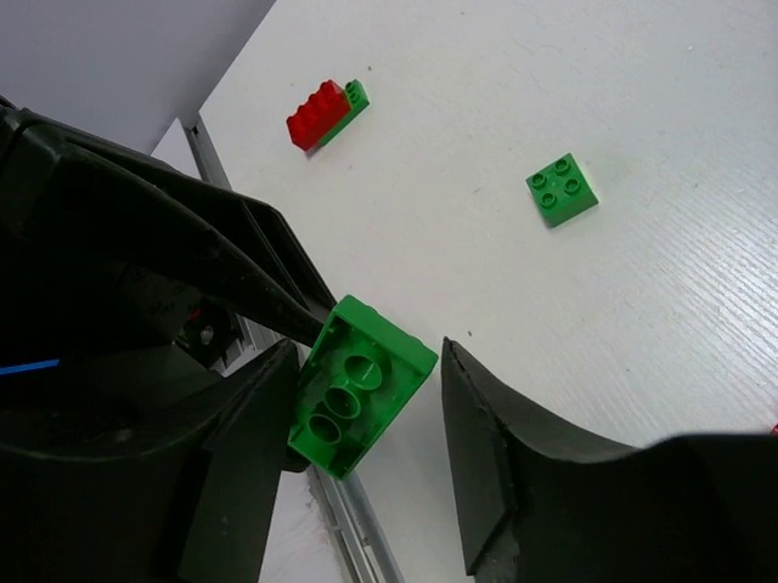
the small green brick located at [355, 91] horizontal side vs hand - Left
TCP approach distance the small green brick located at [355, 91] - 353 mm
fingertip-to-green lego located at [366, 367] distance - 7 mm
